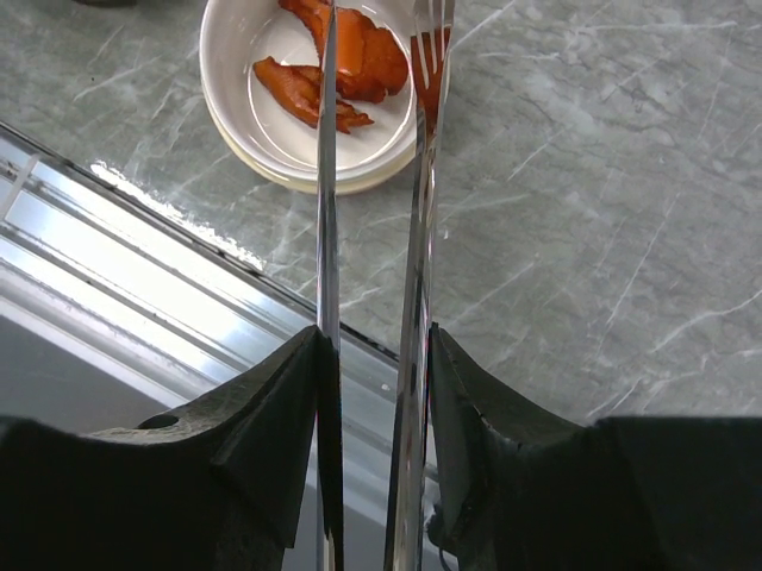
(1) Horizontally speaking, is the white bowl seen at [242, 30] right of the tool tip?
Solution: No
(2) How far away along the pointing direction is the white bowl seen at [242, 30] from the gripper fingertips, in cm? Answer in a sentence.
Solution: The remaining forward travel before the fingers are even with the white bowl seen at [242, 30] is 15.4 cm.
